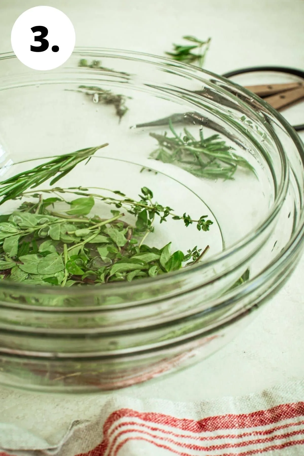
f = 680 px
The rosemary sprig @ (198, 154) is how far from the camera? about 57.0 cm
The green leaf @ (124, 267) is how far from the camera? about 47.1 cm
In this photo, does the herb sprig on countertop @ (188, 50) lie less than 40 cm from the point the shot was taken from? no
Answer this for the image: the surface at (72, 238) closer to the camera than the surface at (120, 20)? yes
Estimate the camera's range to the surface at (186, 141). about 58.2 cm
